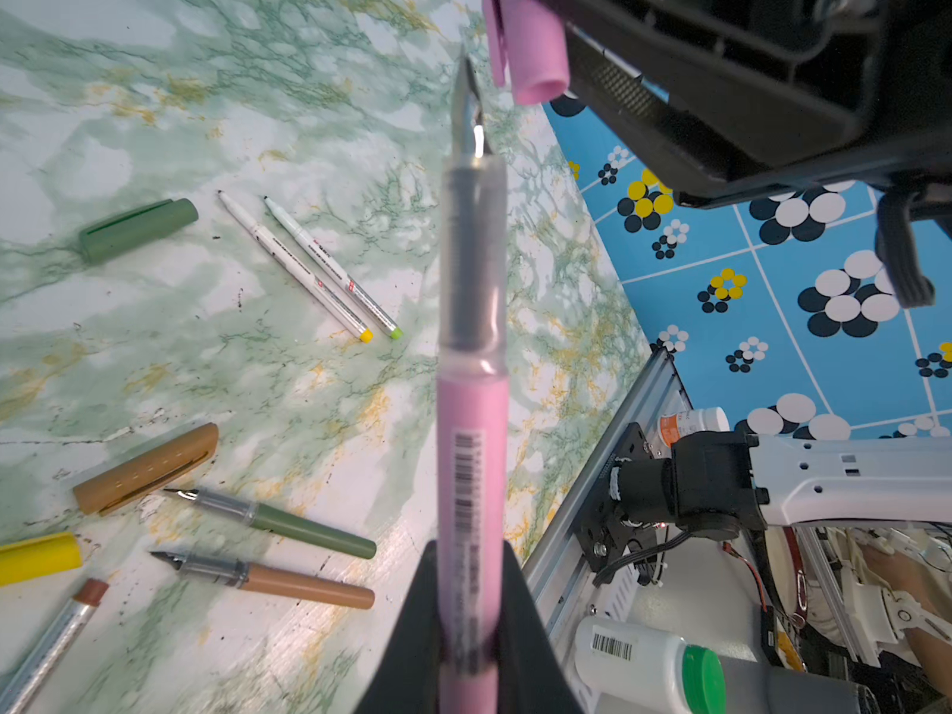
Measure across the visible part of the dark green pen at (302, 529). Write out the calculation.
Actual size ≈ 11.8 cm
Edge pixels: (176, 488), (375, 554)
Size in pixels = √((375 − 176)² + (554 − 488)²) = 210 px
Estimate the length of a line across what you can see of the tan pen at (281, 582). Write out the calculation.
Actual size ≈ 11.8 cm
Edge pixels: (155, 557), (374, 601)
Size in pixels = √((374 − 155)² + (601 − 557)²) = 223 px
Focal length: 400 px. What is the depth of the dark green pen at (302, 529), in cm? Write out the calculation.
Depth = focal length × actual size / size in pixels = 400 × 11.8 / 210 = 22.5 cm
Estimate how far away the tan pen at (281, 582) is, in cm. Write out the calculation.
Depth = focal length × actual size / size in pixels = 400 × 11.8 / 223 = 21.2 cm
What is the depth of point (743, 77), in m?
0.082
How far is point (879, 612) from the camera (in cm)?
97.3
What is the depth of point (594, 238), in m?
0.632
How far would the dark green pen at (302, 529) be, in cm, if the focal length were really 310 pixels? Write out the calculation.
Depth = focal length × actual size / size in pixels = 310 × 11.8 / 210 = 17.4 cm
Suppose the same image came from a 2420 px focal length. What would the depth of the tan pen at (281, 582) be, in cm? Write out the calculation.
Depth = focal length × actual size / size in pixels = 2420 × 11.8 / 223 = 128.1 cm
